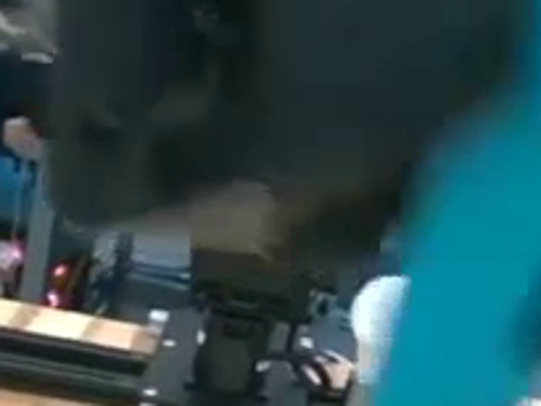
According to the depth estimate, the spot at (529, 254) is 77 mm from the camera.
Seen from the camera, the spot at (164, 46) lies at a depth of 118 mm.
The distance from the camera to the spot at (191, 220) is 109 mm.
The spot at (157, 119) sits 119 mm from the camera.
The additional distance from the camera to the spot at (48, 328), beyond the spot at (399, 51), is 677 mm.
